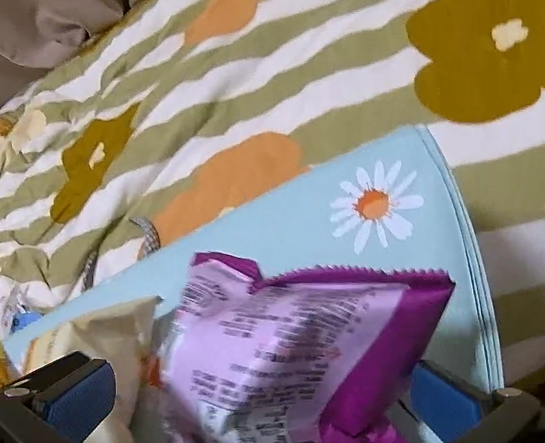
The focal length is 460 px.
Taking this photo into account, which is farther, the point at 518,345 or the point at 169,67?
the point at 169,67

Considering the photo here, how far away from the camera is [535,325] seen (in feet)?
1.364

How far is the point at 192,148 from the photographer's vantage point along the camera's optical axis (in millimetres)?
646

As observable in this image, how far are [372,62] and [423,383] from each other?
1.665 feet

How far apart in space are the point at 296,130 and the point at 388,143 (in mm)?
324

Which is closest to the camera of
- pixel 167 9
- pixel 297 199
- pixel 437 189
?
pixel 437 189

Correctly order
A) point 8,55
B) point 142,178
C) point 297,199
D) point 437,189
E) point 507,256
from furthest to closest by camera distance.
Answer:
point 8,55, point 142,178, point 507,256, point 297,199, point 437,189

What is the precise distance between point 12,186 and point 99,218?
407 millimetres

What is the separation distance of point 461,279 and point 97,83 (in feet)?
3.126

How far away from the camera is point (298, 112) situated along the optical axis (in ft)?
1.904

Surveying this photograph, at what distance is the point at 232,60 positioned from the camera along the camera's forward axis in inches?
27.42

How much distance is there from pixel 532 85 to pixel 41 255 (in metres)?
0.752

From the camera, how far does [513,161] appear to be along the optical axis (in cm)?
40.4

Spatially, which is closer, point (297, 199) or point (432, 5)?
point (297, 199)

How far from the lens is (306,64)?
620 millimetres

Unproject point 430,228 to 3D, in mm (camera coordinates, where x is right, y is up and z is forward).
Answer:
(74, -3, 209)

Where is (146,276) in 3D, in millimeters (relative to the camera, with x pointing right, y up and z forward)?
(-83, -36, 298)

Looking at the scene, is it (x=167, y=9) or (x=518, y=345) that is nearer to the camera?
(x=518, y=345)

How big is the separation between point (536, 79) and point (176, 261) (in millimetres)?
405

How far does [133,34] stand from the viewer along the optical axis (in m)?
0.919

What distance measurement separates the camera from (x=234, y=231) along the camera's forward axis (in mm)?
279

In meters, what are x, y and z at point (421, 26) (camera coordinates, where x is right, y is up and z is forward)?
(0.191, 0.253, 0.536)

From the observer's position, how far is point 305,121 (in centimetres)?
56.4
